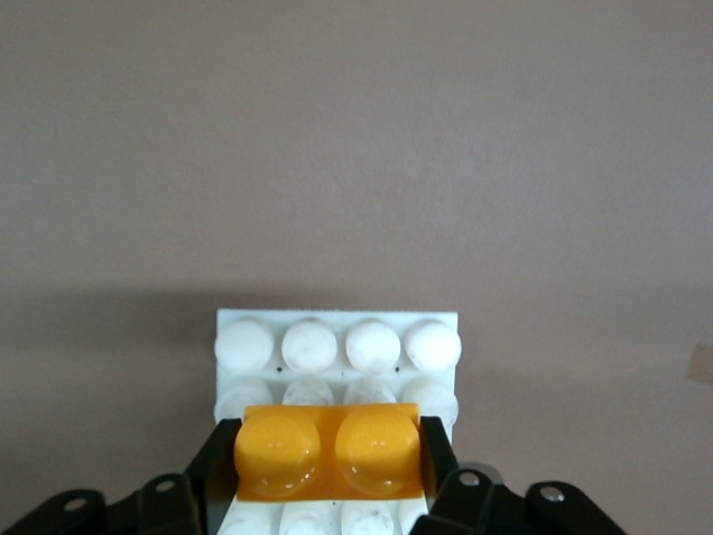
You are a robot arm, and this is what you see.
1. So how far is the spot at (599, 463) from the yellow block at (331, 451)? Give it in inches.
7.5 inches
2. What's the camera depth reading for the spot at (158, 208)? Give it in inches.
8.7 inches
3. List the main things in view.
Orange-yellow block, white studded base, black gripper fingers
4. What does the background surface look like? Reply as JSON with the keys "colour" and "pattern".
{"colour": "greyish brown", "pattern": "plain"}
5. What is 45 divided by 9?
45 divided by 9 is 5.
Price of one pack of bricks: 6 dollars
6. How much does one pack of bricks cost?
One pack of bricks costs 6 dollars.
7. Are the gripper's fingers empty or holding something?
They are holding something between them.
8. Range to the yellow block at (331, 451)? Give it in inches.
5.6 inches
